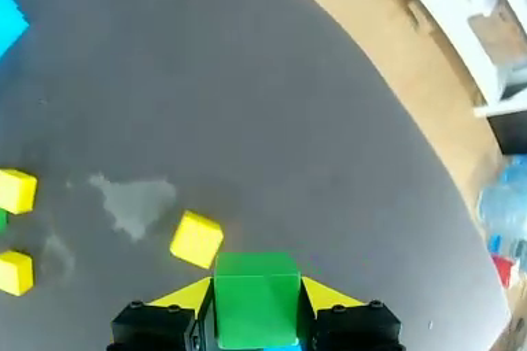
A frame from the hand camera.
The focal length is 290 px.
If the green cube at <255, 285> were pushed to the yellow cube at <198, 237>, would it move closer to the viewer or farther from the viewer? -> farther
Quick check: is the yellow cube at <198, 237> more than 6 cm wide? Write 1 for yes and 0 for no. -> 0
